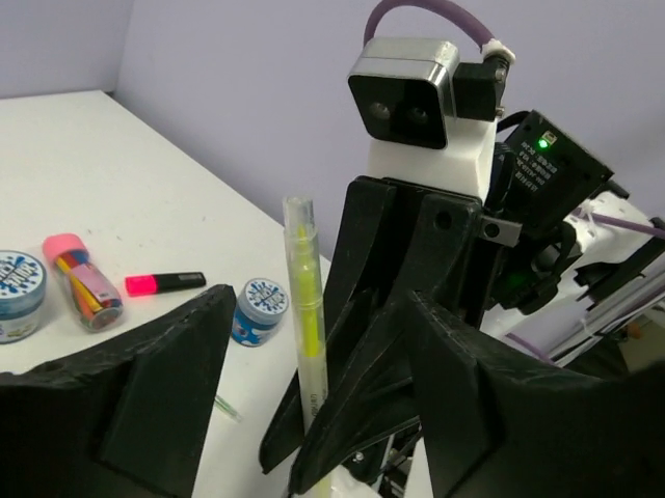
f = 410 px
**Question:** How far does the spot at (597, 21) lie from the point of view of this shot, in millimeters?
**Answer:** approximately 523 millimeters

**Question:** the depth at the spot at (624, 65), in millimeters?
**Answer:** approximately 532 millimeters

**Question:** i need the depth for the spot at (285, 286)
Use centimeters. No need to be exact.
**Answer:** approximately 66 centimeters

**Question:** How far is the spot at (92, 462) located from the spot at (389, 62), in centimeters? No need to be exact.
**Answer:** approximately 16 centimeters

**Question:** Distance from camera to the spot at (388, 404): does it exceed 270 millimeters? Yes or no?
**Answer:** no

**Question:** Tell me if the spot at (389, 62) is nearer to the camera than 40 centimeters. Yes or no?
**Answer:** yes

